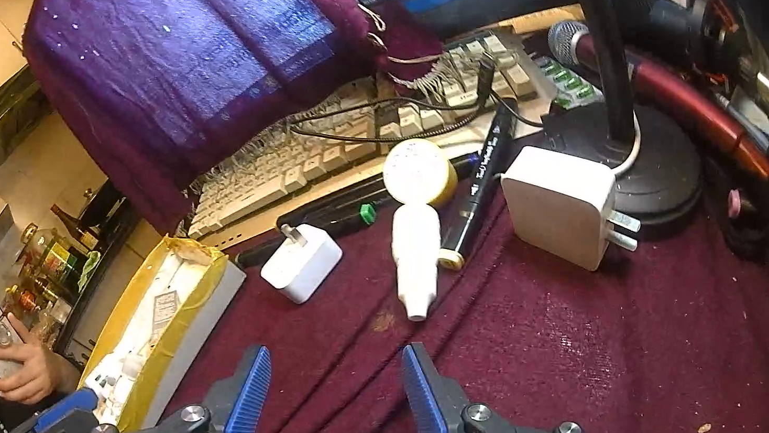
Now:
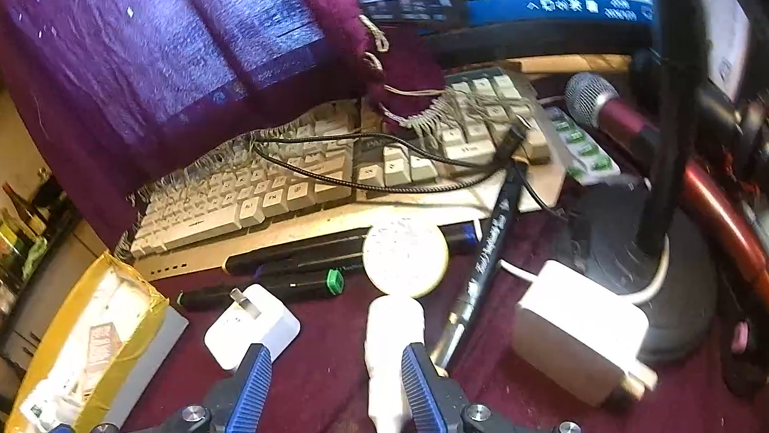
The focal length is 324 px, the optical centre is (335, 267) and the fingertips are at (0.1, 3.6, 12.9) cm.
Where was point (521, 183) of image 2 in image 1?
[510, 113]
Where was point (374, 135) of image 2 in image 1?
[388, 100]
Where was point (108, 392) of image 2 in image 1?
[172, 340]
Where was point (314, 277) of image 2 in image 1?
[349, 212]
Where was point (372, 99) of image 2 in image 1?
[382, 71]
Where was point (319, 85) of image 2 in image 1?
[339, 69]
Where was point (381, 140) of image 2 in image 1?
[395, 103]
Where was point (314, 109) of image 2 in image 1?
[338, 90]
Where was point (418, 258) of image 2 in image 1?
[426, 172]
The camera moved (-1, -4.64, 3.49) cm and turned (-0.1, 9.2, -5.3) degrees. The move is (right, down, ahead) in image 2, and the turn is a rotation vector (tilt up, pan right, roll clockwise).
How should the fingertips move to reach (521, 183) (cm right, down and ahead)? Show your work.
Same point in image 1: (510, 113)
Lens distortion: too large to triangulate
Estimated depth ≈ 16.4 cm
Right of the camera ≈ 11.0 cm
Down from the camera ≈ -4.9 cm
Offset = (right, down, depth) - fingertips = (11.0, -4.9, 16.4) - (0.1, 3.6, 12.9) = (10.9, -8.5, 3.5) cm
Between the fingers? no
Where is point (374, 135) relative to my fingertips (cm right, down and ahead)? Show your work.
Same point in image 1: (388, 100)
Lens distortion: too large to triangulate
Estimated depth ≈ 22.0 cm
Right of the camera ≈ 2.8 cm
Down from the camera ≈ -9.5 cm
Offset = (right, down, depth) - fingertips = (2.8, -9.5, 22.0) - (0.1, 3.6, 12.9) = (2.7, -13.1, 9.1) cm
Between the fingers? no
